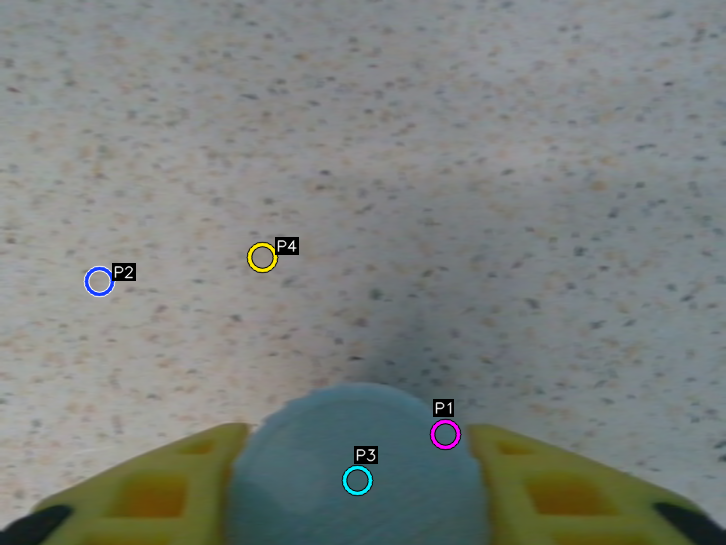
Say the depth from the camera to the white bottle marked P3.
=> 7.2 centimetres
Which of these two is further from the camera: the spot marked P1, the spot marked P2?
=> the spot marked P2
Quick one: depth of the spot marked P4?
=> 16.0 centimetres
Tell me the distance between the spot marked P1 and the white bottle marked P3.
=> 1.5 centimetres
